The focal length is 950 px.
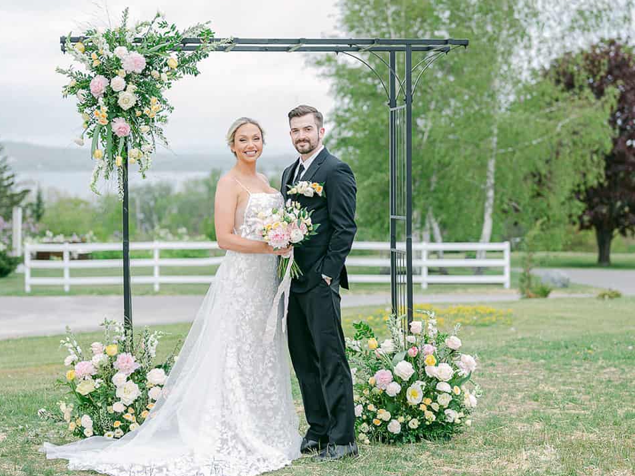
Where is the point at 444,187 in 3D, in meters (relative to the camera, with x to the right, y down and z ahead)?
(3.23, -1.29, 24.46)

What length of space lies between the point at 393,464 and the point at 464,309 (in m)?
9.56

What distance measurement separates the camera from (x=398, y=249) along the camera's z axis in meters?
7.50

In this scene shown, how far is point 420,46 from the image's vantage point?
722 cm

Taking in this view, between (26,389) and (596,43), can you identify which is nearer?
(26,389)

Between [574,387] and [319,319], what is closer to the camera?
[319,319]

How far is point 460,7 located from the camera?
24.1 meters

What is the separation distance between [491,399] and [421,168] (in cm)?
1628

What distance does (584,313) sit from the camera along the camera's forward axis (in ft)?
52.1

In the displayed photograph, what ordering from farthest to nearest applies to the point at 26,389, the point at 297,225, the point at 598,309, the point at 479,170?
the point at 479,170 → the point at 598,309 → the point at 26,389 → the point at 297,225

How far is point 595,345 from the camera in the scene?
12098 mm

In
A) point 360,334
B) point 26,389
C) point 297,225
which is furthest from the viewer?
point 26,389

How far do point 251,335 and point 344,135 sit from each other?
19119 millimetres

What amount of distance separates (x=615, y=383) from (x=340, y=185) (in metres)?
4.74

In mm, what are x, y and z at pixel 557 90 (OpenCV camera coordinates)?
(6438, -3977, 25864)

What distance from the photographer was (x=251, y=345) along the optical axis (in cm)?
631

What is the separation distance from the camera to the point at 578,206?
26.3 metres

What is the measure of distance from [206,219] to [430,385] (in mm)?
31525

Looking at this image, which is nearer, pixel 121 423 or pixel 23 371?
pixel 121 423

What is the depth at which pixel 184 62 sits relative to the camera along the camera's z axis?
669cm

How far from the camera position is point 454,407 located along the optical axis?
22.6ft

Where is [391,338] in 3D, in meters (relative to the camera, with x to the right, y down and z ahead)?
(0.55, 0.74, 7.06)

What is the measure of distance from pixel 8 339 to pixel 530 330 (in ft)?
24.6
